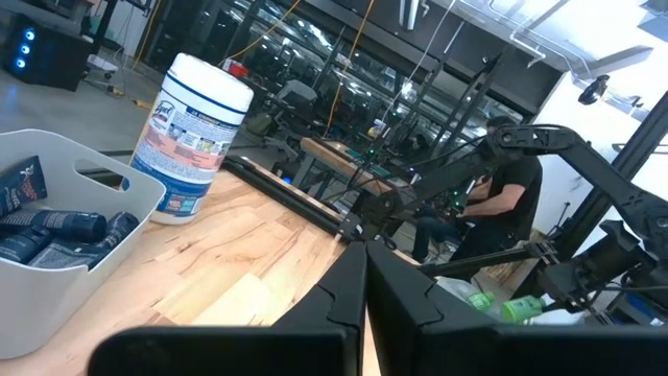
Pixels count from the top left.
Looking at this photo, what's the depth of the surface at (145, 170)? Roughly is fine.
0.4 m
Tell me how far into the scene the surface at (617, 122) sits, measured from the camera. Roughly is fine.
3.7 m
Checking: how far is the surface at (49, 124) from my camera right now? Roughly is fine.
2.5 m
